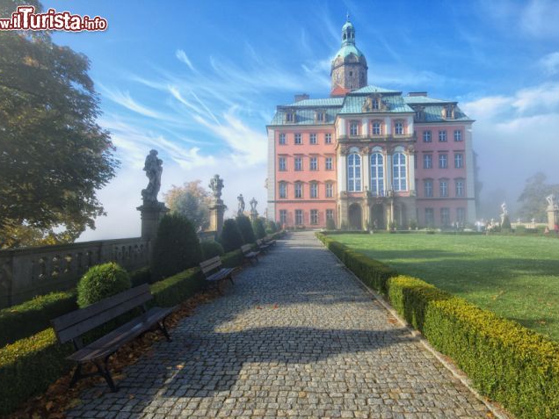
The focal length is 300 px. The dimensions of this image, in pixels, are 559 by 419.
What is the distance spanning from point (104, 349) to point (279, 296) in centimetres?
443

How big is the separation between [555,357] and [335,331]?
301 cm

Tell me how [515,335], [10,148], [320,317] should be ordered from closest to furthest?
1. [515,335]
2. [320,317]
3. [10,148]

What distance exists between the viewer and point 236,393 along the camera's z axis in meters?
3.22

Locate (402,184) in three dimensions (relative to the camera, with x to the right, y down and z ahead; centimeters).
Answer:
(1641, -328, 3921)

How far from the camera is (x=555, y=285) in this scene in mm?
7306

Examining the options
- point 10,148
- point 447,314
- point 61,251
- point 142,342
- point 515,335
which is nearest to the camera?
point 515,335

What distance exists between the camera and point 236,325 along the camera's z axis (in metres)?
5.38

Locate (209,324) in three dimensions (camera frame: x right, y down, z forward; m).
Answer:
(-1.24, 2.07, 5.48)

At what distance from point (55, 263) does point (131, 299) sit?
122 inches

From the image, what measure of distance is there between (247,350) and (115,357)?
1.78 m

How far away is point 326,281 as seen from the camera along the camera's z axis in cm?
900

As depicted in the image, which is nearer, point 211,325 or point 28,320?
point 28,320

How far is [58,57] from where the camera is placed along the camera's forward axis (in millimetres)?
11271

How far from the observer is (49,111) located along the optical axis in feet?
35.9

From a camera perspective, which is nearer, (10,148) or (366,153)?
(10,148)

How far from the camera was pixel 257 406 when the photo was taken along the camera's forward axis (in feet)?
9.87

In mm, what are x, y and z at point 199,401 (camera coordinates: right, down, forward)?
(-812, 1959, 3109)

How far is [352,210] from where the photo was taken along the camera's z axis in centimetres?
4046

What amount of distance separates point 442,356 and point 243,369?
2614mm

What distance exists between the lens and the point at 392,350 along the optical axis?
4.24 metres

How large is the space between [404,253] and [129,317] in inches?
514
